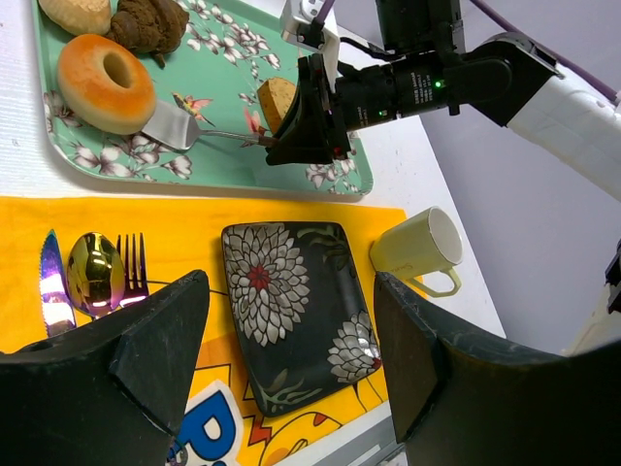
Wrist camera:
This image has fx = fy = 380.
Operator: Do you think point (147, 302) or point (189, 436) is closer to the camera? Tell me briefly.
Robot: Point (147, 302).
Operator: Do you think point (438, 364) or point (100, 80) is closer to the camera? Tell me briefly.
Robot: Point (438, 364).
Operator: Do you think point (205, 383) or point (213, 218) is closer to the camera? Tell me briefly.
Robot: Point (205, 383).
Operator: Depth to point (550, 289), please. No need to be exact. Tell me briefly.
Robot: 76 cm or so.
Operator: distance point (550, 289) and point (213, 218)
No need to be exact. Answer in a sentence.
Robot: My estimate is 71 cm.
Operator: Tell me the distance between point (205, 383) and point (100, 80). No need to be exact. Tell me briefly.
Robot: Roughly 28 cm.
